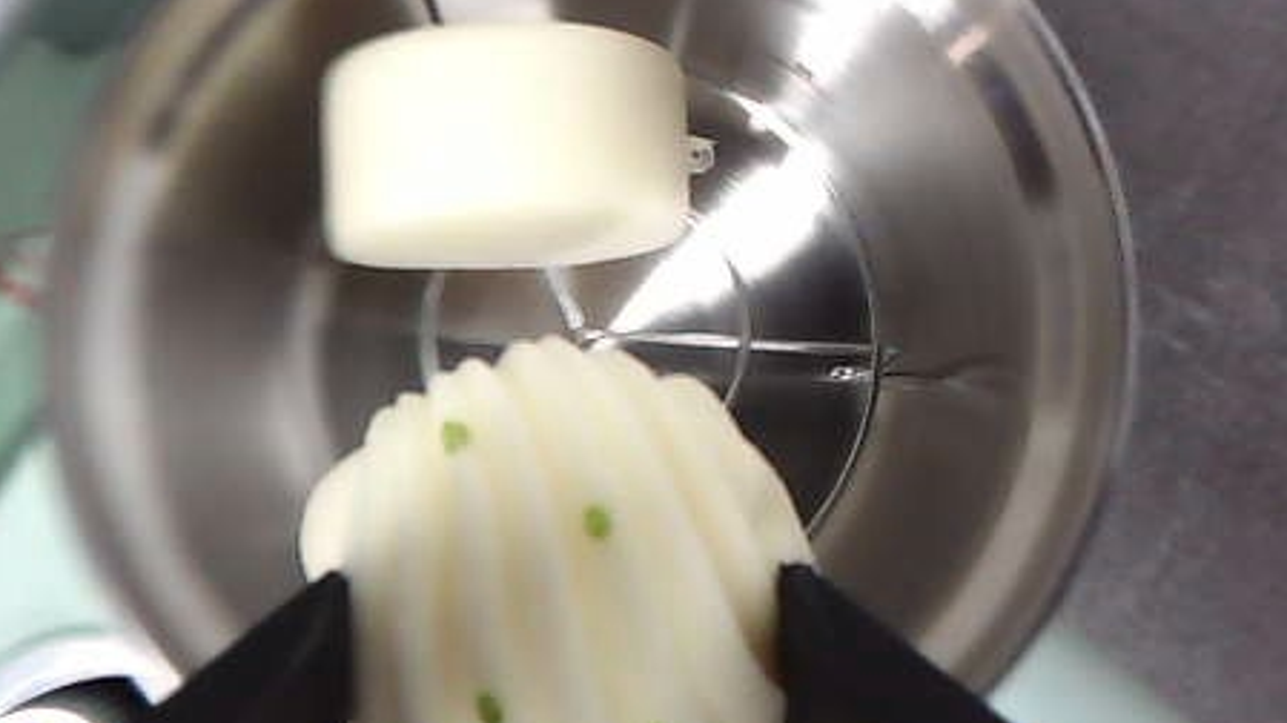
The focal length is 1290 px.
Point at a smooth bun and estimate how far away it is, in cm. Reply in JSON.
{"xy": [500, 144], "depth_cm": 20.1}
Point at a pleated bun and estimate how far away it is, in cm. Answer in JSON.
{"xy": [560, 624], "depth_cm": 11.1}
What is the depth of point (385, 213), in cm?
20.7
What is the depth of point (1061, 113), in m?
0.18
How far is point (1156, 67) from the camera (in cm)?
33.2
